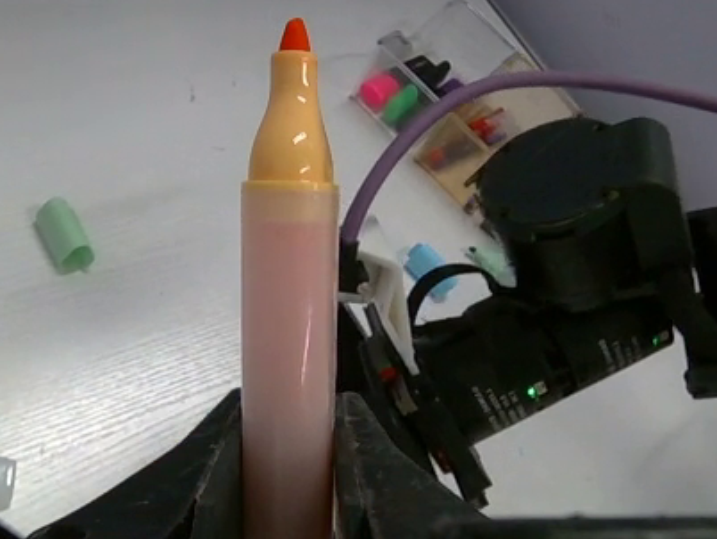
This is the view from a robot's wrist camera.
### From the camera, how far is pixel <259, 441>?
Somewhere near 11.0cm.

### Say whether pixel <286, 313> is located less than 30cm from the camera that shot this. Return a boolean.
True

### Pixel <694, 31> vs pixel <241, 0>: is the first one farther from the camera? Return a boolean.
True

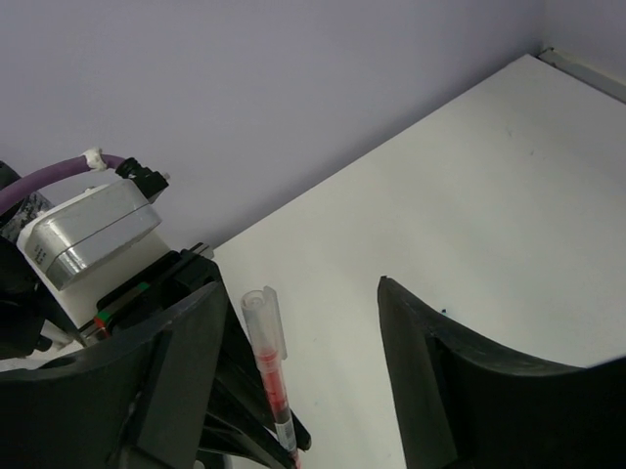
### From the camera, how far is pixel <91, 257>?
Somewhere near 15.0cm.

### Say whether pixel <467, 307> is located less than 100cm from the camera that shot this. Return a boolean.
True

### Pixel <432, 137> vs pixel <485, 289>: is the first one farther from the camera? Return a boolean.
True

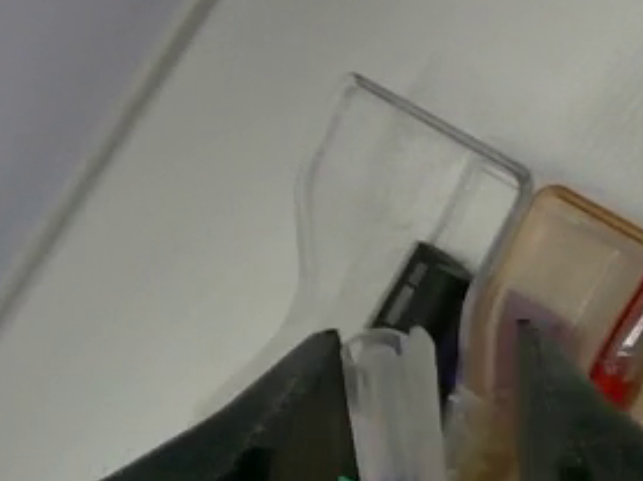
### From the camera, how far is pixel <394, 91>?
Somewhere near 35.5cm.

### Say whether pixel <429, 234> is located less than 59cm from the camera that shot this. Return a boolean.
True

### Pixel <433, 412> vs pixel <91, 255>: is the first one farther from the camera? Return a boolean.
False

